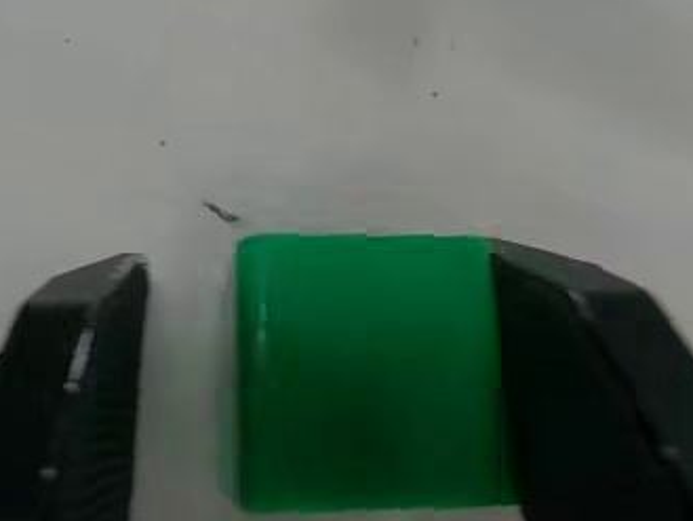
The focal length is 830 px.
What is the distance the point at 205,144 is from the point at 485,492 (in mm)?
54

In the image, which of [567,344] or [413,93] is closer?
[567,344]

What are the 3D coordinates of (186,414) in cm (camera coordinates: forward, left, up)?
(9.5, 1.9, -1.8)

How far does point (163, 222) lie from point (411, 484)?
0.145 ft

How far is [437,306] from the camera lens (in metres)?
0.090

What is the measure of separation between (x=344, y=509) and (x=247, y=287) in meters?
0.024

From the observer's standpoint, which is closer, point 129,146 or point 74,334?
point 74,334

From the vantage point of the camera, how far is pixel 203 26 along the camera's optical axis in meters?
0.111

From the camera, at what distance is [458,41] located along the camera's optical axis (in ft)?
0.390

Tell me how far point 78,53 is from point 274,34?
0.027 m

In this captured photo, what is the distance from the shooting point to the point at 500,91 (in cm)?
11.8

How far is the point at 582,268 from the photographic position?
94 mm

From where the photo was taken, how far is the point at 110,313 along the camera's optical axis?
7.9 cm

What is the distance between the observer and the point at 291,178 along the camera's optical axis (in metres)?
0.109

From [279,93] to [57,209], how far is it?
0.110 feet

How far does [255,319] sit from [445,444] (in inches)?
0.91

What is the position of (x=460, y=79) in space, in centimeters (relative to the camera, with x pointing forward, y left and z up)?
(11.8, -1.6, 2.5)

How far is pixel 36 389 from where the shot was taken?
6.5cm

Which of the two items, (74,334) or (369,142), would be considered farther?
(369,142)

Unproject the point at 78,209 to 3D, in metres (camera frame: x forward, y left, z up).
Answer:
(0.102, 0.034, 0.006)

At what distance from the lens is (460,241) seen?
0.095 metres
